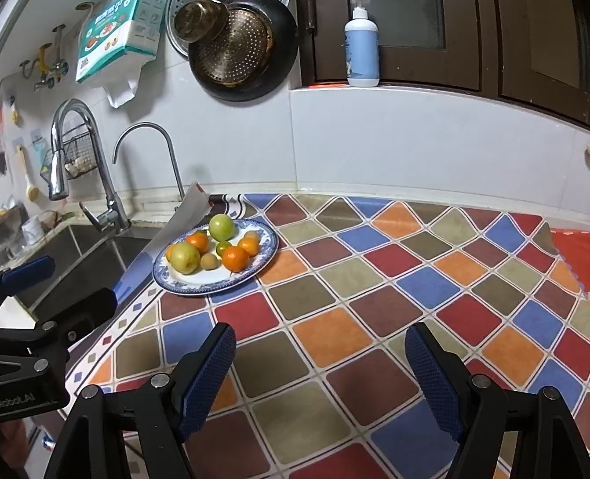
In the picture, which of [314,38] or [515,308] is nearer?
[515,308]

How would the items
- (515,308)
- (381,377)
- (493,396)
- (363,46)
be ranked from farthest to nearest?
(363,46), (515,308), (381,377), (493,396)

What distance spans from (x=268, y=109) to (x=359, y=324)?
0.415 metres

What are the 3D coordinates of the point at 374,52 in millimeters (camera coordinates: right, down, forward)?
(130, -333, 379)

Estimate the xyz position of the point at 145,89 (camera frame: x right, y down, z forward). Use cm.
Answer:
(-37.5, -36.7, 51.9)

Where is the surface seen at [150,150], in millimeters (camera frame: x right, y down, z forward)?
(-380, -232, 609)

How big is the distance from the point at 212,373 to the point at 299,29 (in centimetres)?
57.2

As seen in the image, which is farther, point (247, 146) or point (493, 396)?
point (247, 146)

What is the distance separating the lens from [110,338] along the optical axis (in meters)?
0.300

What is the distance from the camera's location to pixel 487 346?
230 mm

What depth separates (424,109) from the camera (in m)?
0.394

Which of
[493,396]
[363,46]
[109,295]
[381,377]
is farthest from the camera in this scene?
[363,46]

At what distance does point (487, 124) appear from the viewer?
14.34 inches

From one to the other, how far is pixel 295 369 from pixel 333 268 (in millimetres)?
174

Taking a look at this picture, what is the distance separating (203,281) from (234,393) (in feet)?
0.639

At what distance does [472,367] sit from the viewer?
21.5 cm

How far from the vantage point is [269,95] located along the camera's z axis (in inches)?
18.28

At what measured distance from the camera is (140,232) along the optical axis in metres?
0.623

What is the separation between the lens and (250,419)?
0.678ft

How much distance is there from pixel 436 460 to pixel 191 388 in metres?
0.213

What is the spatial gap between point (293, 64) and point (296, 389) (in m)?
0.496

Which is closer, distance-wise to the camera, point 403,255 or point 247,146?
point 403,255

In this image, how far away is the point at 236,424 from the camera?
0.203 m
